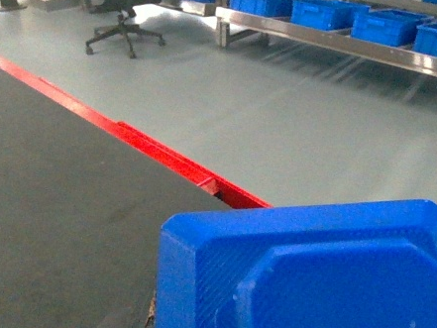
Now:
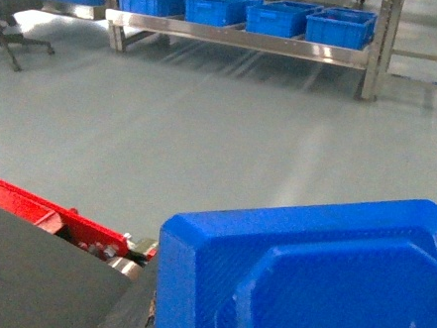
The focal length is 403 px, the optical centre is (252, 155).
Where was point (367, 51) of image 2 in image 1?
out of view
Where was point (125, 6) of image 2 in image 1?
[234, 5]
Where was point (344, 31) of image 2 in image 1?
out of view
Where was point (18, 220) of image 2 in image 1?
[185, 181]
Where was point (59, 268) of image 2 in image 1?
hidden
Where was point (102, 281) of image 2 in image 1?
hidden
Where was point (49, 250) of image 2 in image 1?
[213, 209]
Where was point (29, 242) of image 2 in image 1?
[196, 200]
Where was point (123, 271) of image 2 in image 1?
hidden
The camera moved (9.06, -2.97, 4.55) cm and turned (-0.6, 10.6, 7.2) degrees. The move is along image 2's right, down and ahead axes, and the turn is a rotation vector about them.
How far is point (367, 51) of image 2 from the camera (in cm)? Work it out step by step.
In image 1: out of view, so can't triangulate
Estimated depth ≈ 236.3 cm
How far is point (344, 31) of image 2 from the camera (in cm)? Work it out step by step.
In image 1: out of view, so can't triangulate
Estimated depth ≈ 235.4 cm
